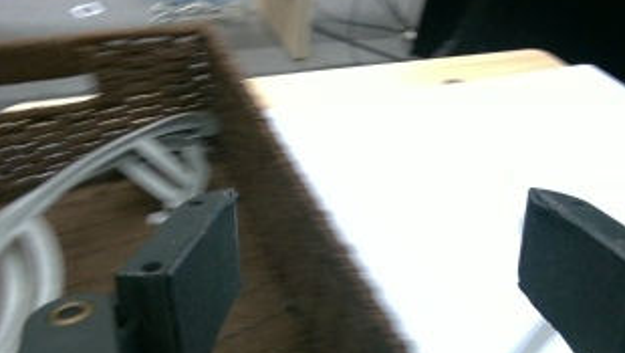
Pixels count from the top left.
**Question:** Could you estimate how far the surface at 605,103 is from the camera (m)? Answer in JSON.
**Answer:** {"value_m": 0.583}

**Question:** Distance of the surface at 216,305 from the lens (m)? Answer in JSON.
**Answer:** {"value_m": 0.086}

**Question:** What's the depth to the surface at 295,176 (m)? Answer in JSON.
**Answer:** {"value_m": 0.233}

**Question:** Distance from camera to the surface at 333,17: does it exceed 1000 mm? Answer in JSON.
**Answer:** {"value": true}

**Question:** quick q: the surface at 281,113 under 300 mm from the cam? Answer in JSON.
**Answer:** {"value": false}

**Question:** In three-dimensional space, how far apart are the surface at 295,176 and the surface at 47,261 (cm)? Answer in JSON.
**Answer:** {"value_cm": 17.1}

